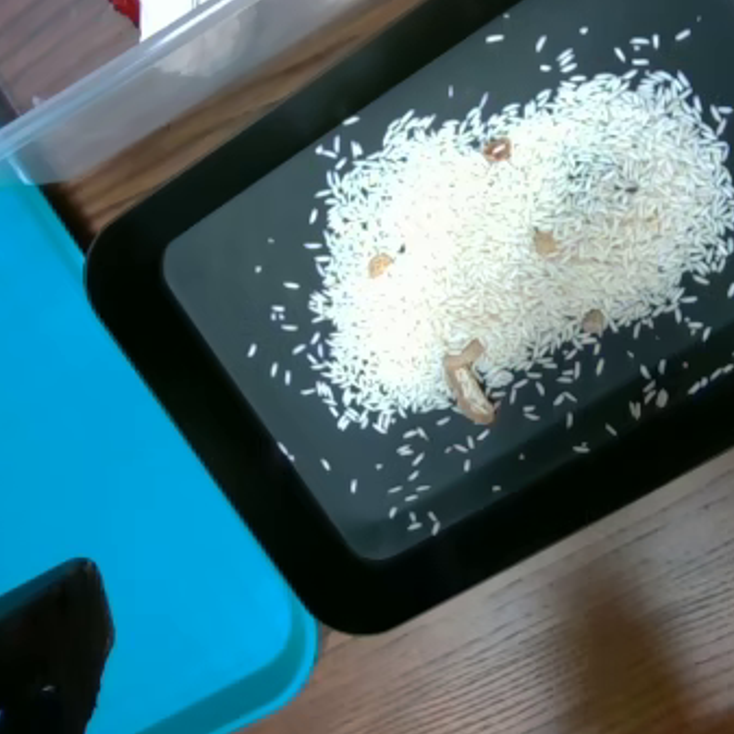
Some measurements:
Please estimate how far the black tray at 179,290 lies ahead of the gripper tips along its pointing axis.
20.7 centimetres in the pointing direction.
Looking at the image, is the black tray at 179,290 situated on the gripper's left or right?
Left for the black tray at 179,290.
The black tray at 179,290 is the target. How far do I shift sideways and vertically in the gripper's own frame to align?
Go 11.2 centimetres left and 3.3 centimetres down.
